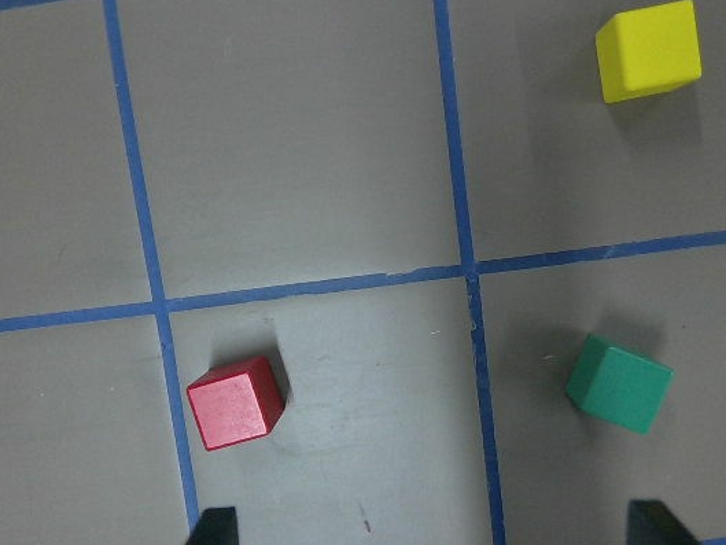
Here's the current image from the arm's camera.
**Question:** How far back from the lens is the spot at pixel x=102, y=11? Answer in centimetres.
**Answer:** approximately 47.7 cm

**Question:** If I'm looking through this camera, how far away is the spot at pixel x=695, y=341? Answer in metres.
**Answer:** approximately 0.475 m

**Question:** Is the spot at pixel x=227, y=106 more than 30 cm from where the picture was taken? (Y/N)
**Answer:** Y

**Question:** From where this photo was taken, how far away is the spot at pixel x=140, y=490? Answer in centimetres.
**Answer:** approximately 51.0 cm

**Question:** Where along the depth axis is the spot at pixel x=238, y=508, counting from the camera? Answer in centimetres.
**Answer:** approximately 50.8 cm

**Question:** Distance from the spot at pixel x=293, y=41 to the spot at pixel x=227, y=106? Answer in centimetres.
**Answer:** approximately 6.8 cm

